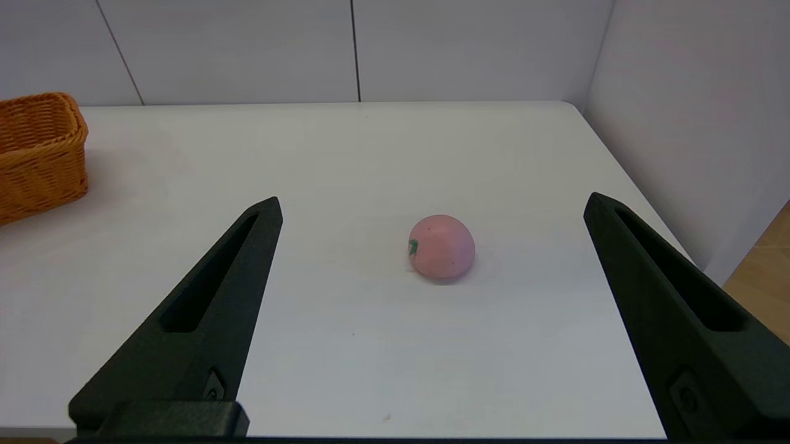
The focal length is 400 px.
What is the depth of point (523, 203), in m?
0.502
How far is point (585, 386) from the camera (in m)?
0.323
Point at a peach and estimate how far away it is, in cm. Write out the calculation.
Position in the image: (442, 246)
Edges: (441, 214), (441, 282)
Apparent size = 282 - 214 = 68 px
Actual size ~ 6.9 cm
Depth = focal length * actual size / apparent size = 400 * 6.9 / 68 = 40.6 cm
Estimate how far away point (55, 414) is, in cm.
31.8
